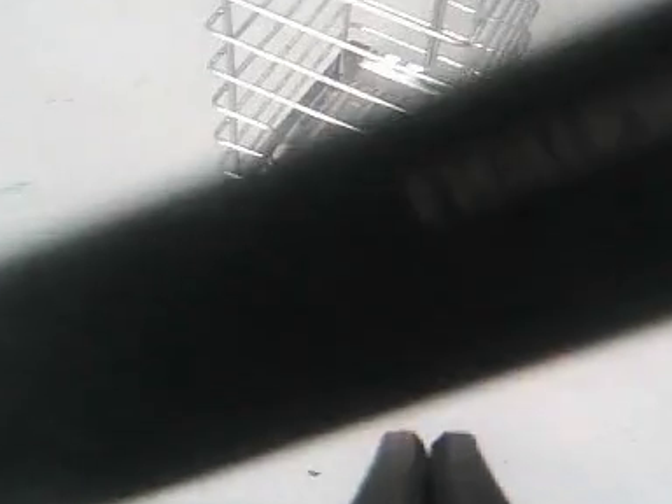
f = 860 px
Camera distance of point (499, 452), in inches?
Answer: 13.7 inches
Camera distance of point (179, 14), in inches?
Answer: 21.0 inches
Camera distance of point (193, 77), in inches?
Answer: 19.4 inches
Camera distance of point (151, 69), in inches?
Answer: 19.4 inches
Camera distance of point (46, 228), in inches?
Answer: 15.9 inches
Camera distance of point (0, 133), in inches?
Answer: 17.4 inches
